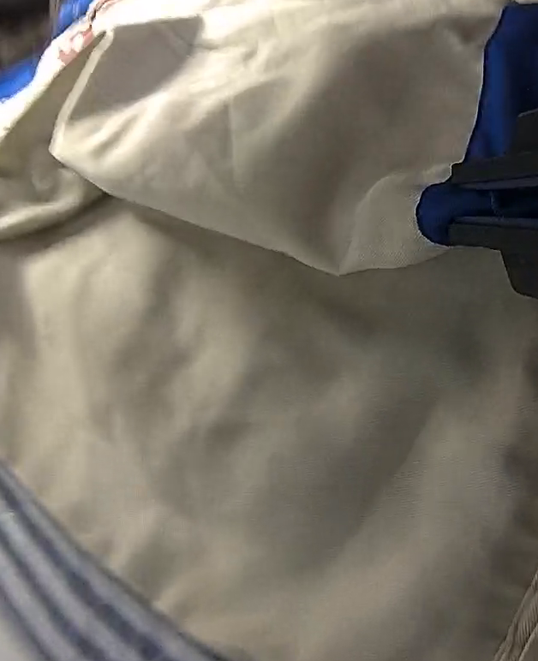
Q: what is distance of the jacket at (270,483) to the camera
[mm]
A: 176
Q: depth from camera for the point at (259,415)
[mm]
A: 187
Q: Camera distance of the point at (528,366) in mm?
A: 138
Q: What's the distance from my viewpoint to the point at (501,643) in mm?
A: 121
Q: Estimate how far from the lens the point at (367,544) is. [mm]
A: 153
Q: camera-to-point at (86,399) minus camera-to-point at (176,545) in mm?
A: 50
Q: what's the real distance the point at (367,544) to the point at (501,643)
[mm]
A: 53
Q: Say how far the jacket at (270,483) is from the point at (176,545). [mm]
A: 50
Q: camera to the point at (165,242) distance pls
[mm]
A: 241
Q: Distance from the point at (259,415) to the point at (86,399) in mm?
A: 99
